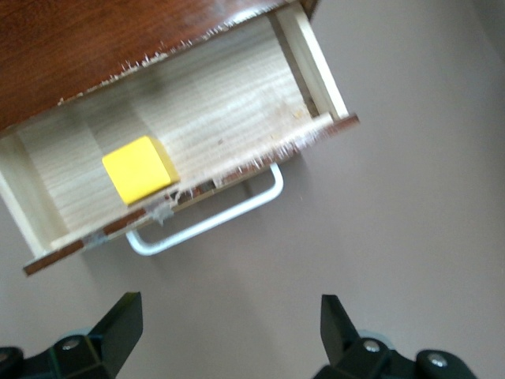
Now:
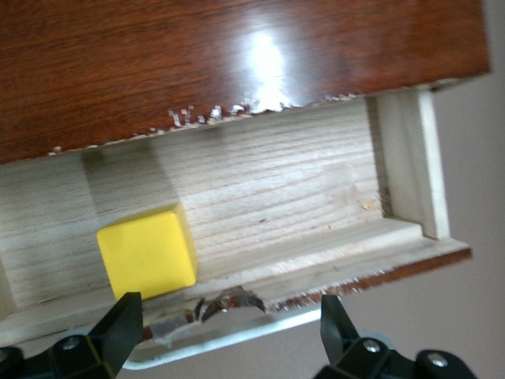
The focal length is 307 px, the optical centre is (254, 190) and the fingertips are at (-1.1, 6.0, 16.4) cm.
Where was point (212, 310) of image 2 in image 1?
[184, 195]
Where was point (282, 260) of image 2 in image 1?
[230, 159]
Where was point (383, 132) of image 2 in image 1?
[294, 56]
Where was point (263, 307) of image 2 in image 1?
[214, 184]
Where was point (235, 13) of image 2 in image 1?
out of view
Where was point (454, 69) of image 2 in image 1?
out of view
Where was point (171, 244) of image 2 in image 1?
[149, 158]
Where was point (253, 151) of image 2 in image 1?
[201, 93]
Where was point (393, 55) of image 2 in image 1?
out of view
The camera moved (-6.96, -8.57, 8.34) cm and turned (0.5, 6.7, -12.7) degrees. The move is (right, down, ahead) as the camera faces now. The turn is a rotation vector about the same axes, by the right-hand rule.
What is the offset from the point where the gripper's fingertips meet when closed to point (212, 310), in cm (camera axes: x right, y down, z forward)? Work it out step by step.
In image 1: (184, 195)
Lens distortion: small
With the camera's turn undone = (184, 195) rotated by (-0.5, -6.7, 12.7) degrees = (146, 178)
Disparity in y = 178 − 310 = -132 px
Pixels from centre = 178 − 190 = -12 px
Depth = (focal length × move down − pixels from centre × move ahead) ÷ disparity = (307 × (-8.57) − (-12) × 8.34) ÷ (-132) = (-2630.99 − (-100.08)) ÷ (-132) = -2530.91 ÷ (-132) = 19.2 cm
Right of the camera = (x − centre x) × depth ÷ focal length = (212 − 254) × 19.2 ÷ 307 = -2.6 cm
Down from the camera = (y − centre y) × depth ÷ focal length = (310 − 190) × 19.2 ÷ 307 = 7.5 cm
Offset = (right, down, depth) − fingertips = (-2.6, 7.5, 19.2) − (-1.1, 6.0, 16.4) = (-1.5, 1.5, 2.8) cm
Would closing now pinch that exact spot? no
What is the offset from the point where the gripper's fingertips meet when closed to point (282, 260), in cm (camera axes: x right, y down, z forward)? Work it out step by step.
In image 1: (230, 159)
Lens distortion: small
With the camera's turn undone = (230, 159) rotated by (-0.5, -6.7, 12.7) degrees = (201, 153)
Disparity in y = 153 − 260 = -107 px
Pixels from centre = 153 − 190 = -37 px
Depth = (focal length × move down − pixels from centre × move ahead) ÷ disparity = (307 × (-8.57) − (-37) × 8.34) ÷ (-107) = (-2630.99 − (-308.58)) ÷ (-107) = -2322.41 ÷ (-107) = 21.7 cm
Right of the camera = (x − centre x) × depth ÷ focal length = (282 − 254) × 21.7 ÷ 307 = 2.0 cm
Down from the camera = (y − centre y) × depth ÷ focal length = (260 − 190) × 21.7 ÷ 307 = 4.9 cm
Offset = (right, down, depth) − fingertips = (2.0, 4.9, 21.7) − (-1.1, 6.0, 16.4) = (3.1, -1.1, 5.3) cm
Would closing now pinch that exact spot? no
